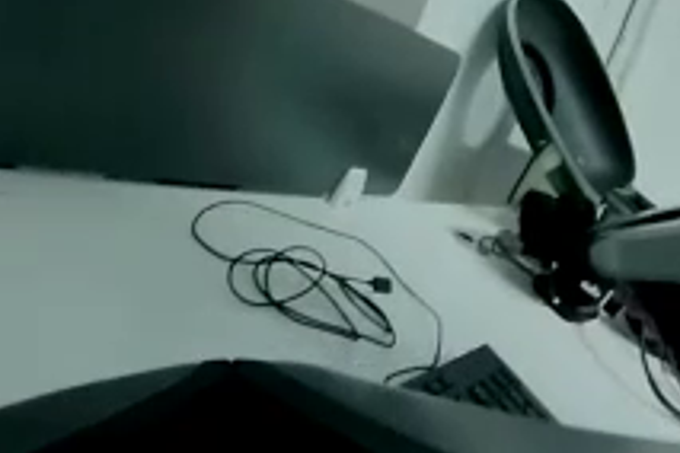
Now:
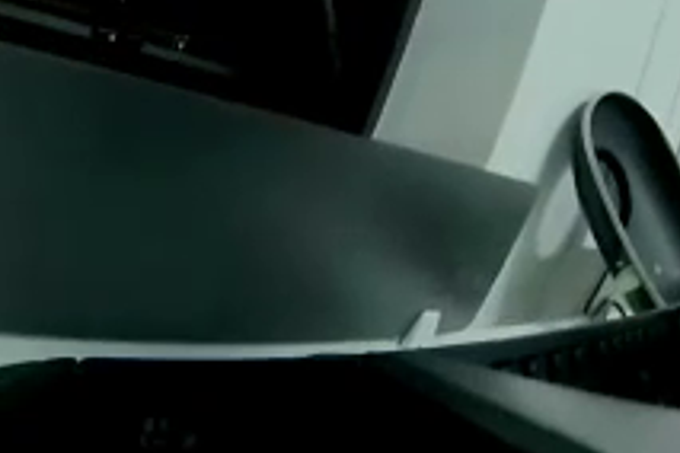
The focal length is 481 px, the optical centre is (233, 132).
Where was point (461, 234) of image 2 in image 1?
[385, 102]
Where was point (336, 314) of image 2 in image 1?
[260, 158]
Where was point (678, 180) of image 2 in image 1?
[603, 84]
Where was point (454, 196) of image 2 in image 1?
[378, 51]
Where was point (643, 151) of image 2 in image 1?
[568, 51]
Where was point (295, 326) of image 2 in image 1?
[223, 173]
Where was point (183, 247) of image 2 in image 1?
[109, 69]
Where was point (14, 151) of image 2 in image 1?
out of view
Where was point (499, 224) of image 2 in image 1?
[423, 90]
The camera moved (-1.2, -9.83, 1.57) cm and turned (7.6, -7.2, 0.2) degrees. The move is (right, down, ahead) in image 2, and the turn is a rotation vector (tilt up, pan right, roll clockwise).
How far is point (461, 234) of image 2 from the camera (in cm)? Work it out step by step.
In image 1: (385, 102)
Lens distortion: too large to triangulate
Depth by eye ≈ 55.5 cm
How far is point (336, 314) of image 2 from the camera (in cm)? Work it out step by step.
In image 1: (260, 158)
Lens distortion: too large to triangulate
Depth by eye ≈ 52.3 cm
